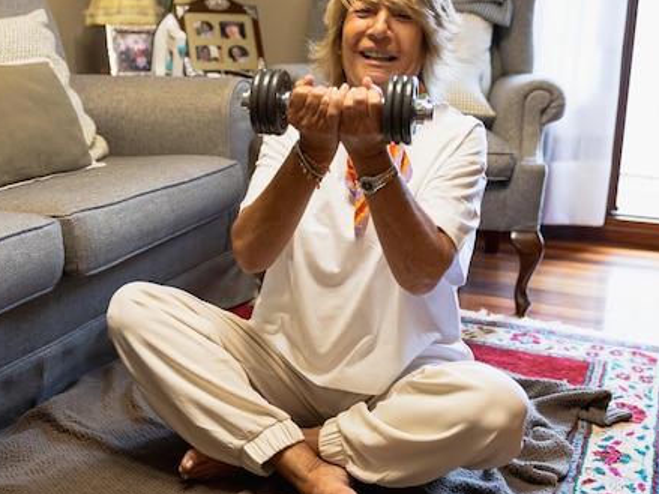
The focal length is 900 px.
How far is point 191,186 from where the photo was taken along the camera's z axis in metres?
2.10

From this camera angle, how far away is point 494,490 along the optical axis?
1479mm

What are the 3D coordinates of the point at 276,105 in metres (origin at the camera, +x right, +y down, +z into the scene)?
(-0.07, -0.19, 1.21)

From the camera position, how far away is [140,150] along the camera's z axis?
2.42 metres

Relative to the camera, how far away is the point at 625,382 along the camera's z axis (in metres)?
2.11

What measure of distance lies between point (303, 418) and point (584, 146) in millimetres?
2223

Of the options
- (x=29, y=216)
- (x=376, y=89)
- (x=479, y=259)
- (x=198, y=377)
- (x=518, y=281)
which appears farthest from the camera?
(x=479, y=259)

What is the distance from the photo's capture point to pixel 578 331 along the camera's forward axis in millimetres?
2467

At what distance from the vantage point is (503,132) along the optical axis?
2735 millimetres

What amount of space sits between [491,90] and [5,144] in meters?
1.65

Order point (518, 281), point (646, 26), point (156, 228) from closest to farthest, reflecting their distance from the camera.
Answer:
point (156, 228)
point (518, 281)
point (646, 26)

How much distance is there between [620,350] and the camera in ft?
7.62

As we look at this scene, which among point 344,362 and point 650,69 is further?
point 650,69

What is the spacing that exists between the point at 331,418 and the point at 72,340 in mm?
660

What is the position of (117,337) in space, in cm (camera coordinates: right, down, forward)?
(-35, 15, 146)

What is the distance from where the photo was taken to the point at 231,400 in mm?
1398

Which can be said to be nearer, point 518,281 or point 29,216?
point 29,216

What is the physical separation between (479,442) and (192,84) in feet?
4.66

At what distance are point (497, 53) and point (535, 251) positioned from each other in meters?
0.89

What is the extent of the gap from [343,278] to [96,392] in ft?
2.32

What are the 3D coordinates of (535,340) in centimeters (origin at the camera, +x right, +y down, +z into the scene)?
(54, 24, 239)

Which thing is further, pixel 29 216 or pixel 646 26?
pixel 646 26

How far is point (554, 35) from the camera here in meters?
3.36
